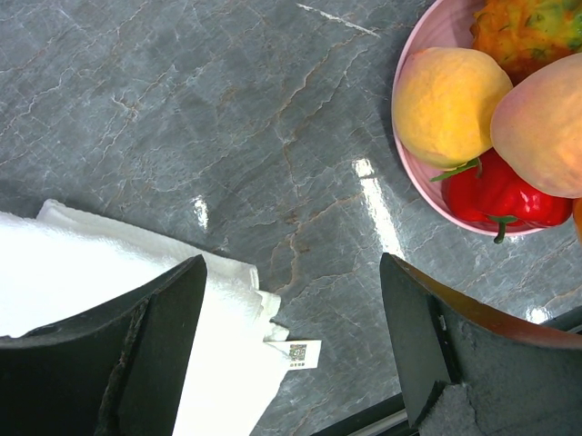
Please report the distance between the lens and the spot at pixel [375, 132]. In centimeters, please. Reply in plain English.
In camera coordinates, the spot at pixel [375, 132] has a depth of 28.4 centimeters.

How far is the red pepper at [500, 195] to the table at [336, 300] in centimeters? Reply in plain English.
The real-world distance between the red pepper at [500, 195] and the table at [336, 300] is approximately 14.6 centimeters.

Distance from camera to the red pepper at [500, 195]: does it exceed 40 centimeters? Yes or no?
no

Tell me the distance between the camera and the spot at pixel [263, 391]. In centimeters, please. Reply in plain English.
The distance from the camera to the spot at pixel [263, 391] is 27.7 centimeters.

Check if the spot at pixel [105, 354] is closer to camera than the table at [336, 300]. Yes or no?
yes

Roughly how far is the spot at pixel [409, 110] from the spot at pixel [515, 100] in the actual scene in centimeters? Reply in plain English.
distance from the spot at pixel [409, 110] to the spot at pixel [515, 100] is roughly 6.1 centimeters

